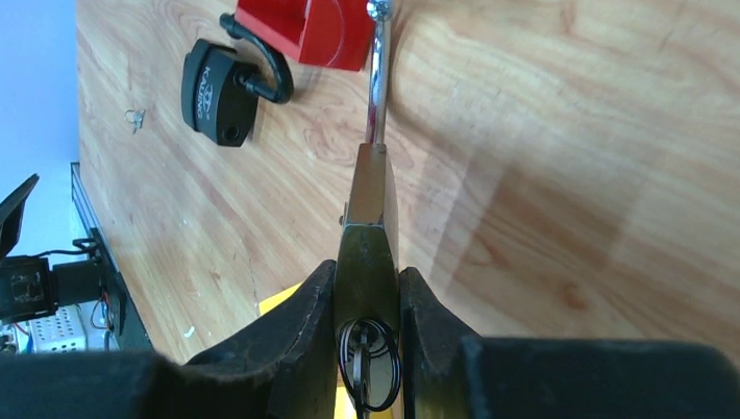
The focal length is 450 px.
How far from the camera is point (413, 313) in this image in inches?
3.82

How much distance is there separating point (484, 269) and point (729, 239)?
74 millimetres

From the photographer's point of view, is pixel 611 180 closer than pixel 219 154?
Yes

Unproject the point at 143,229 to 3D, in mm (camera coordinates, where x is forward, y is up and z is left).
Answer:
(521, -24, 259)

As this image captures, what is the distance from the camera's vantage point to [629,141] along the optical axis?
0.119 meters

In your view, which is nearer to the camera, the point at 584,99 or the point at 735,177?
the point at 735,177

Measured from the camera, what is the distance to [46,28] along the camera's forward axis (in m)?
0.743

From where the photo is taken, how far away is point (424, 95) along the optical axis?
0.175 m

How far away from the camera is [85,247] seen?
28.21 inches

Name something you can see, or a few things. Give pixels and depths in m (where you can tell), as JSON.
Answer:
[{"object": "silver shackle", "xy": [378, 65], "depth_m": 0.181}, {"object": "key ring", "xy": [368, 372]}, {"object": "red lock box", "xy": [311, 13], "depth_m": 0.173}, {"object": "brass padlock", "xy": [368, 231], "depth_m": 0.114}]

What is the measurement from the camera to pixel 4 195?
0.834 metres

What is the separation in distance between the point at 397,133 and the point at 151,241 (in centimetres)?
40.6

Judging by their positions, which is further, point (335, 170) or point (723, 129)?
point (335, 170)

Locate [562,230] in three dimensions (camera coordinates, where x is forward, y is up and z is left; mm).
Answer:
(136, -7, -60)

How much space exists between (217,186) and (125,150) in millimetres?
279

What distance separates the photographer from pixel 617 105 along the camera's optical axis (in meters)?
0.121

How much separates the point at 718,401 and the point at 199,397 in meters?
0.046

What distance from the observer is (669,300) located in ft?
0.375
